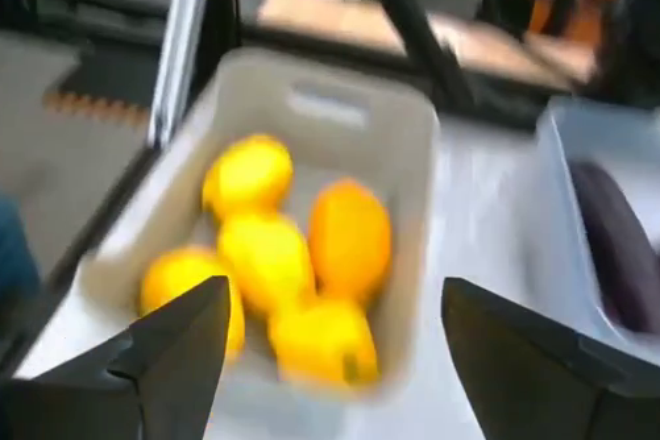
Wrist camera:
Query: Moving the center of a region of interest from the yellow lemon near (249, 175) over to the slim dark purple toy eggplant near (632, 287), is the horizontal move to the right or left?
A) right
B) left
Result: A)
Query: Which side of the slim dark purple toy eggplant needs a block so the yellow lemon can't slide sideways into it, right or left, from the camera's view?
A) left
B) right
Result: A)
